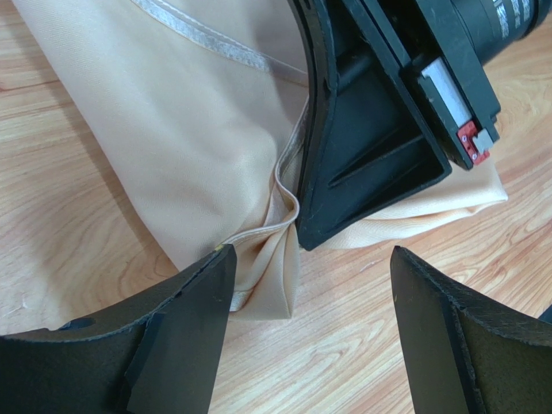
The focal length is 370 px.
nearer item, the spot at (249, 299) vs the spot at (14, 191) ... spot at (14, 191)
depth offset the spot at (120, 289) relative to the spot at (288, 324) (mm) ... -32
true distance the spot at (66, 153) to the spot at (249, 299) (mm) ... 100
